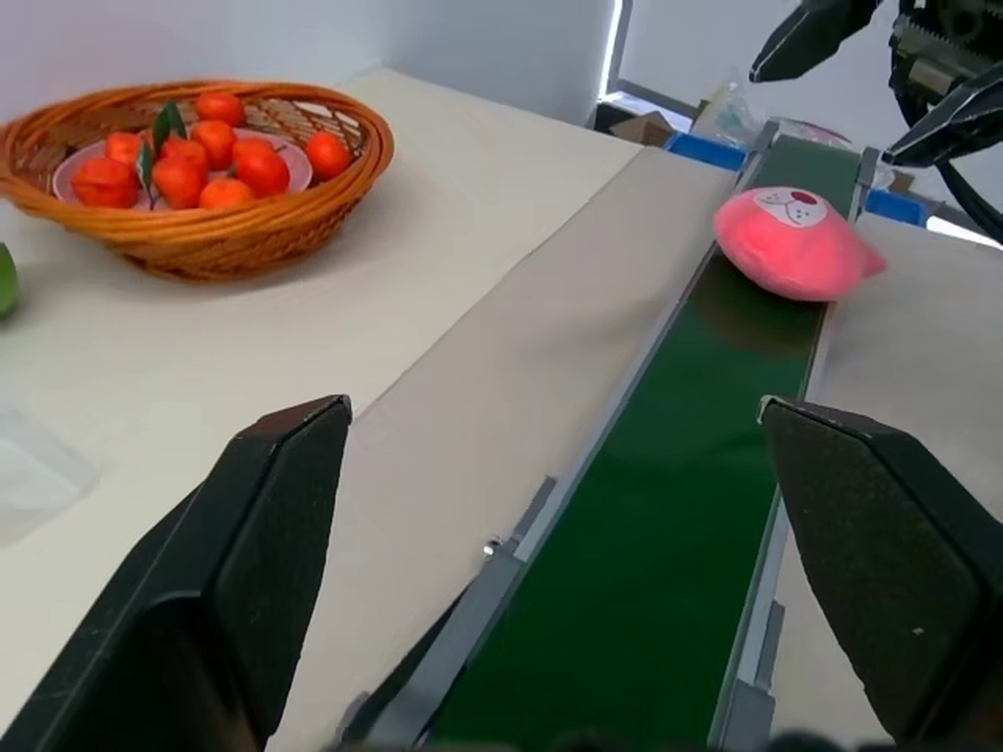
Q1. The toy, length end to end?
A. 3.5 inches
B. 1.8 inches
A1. A

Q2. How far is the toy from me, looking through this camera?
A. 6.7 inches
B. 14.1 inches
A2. B

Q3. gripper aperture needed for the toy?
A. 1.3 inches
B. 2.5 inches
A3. B

